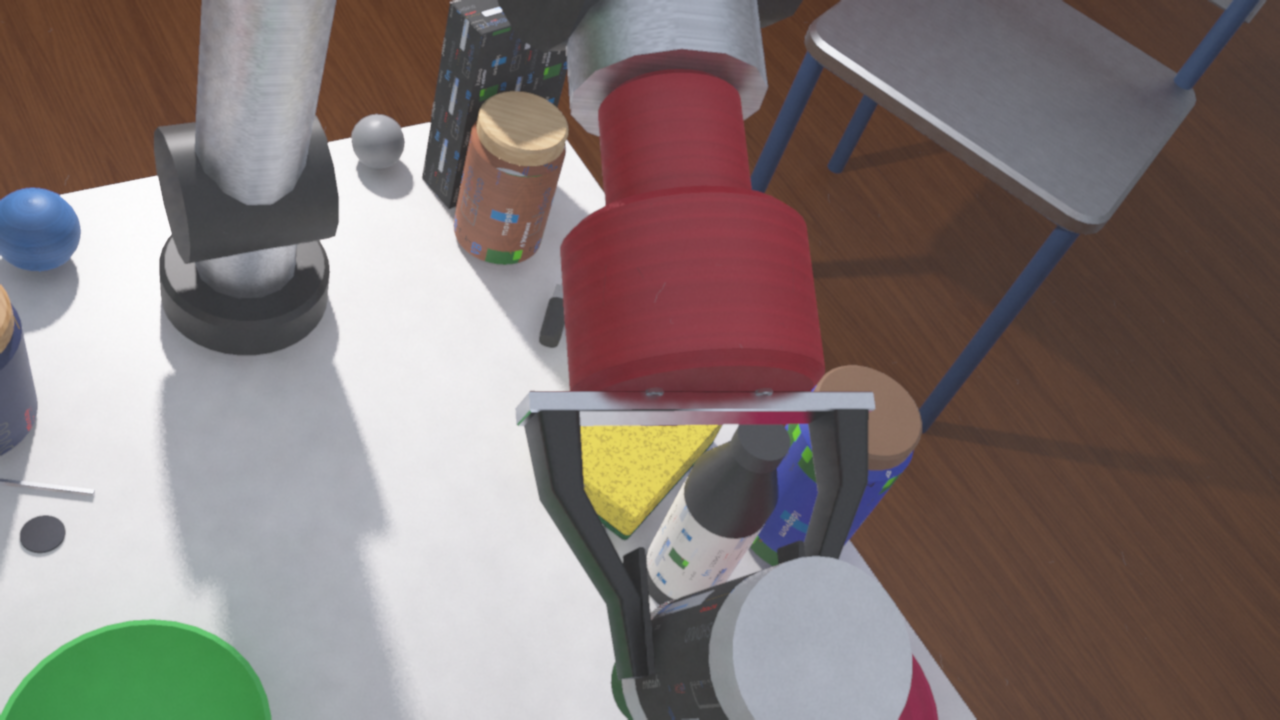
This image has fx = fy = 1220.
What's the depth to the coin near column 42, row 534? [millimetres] 684
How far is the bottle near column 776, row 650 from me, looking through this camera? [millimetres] 279
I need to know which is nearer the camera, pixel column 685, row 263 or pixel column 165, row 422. pixel column 685, row 263
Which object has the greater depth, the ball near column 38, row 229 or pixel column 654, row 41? ball near column 38, row 229
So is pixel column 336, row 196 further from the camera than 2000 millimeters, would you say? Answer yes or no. no
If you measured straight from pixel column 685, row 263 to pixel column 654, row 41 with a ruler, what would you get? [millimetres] 73
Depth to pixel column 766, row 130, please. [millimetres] 2120
